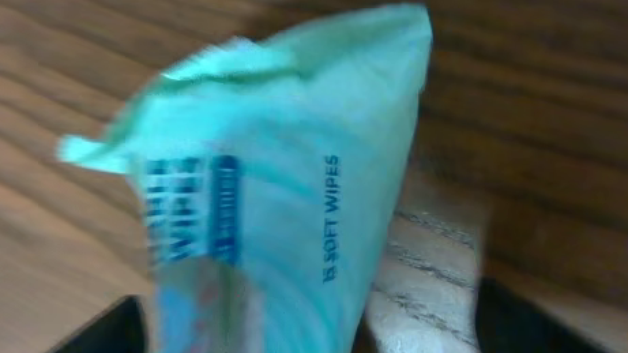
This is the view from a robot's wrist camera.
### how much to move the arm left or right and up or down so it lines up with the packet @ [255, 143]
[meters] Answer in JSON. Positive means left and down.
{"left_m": 0.007, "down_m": -0.043}

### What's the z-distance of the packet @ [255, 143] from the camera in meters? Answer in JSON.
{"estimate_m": 0.076}

